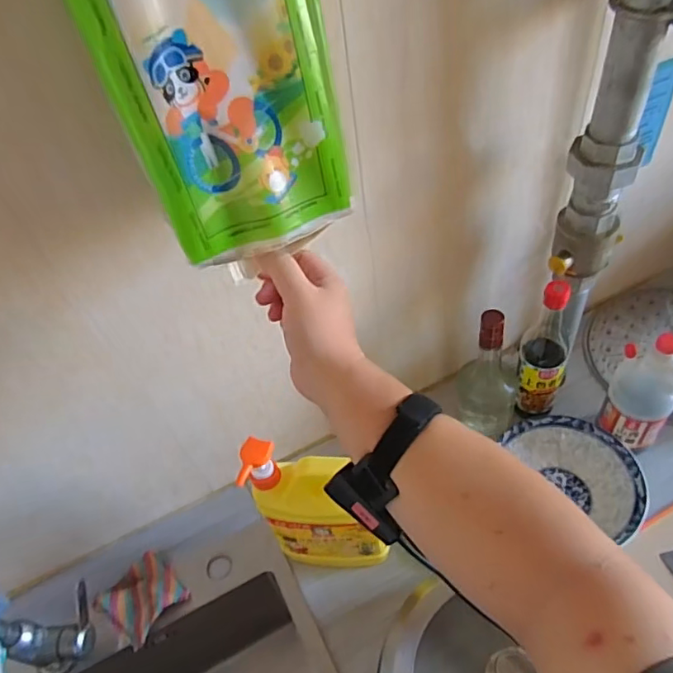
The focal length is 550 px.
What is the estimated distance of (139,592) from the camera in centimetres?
73.4

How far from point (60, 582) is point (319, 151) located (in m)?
0.684

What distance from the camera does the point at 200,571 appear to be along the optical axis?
0.750 meters

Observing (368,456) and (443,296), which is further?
(443,296)

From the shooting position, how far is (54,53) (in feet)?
1.431

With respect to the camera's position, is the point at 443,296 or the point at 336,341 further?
the point at 443,296

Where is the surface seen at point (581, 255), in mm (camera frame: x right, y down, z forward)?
(303, -97, 656)

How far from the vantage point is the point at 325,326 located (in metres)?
0.405

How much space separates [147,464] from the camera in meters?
0.729

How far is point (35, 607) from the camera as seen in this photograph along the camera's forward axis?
2.432ft

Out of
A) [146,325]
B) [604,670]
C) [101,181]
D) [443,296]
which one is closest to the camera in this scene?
[604,670]

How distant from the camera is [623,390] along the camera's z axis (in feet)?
2.283

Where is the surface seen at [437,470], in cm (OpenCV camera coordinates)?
(6.7, 8.8, 34.6)

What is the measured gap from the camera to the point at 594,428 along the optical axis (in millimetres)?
739

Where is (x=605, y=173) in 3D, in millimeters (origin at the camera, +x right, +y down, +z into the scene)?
(289, -171, 576)

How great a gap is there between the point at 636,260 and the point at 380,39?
2.271ft

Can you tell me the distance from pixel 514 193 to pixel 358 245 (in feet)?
0.729

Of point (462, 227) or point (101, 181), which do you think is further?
point (462, 227)

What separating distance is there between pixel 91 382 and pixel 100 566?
1.016 ft

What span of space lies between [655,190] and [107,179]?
819 millimetres

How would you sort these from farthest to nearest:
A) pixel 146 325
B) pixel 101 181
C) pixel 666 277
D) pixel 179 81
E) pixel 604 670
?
pixel 666 277 → pixel 146 325 → pixel 101 181 → pixel 179 81 → pixel 604 670

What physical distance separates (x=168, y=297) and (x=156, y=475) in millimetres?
281

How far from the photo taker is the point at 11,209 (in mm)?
479
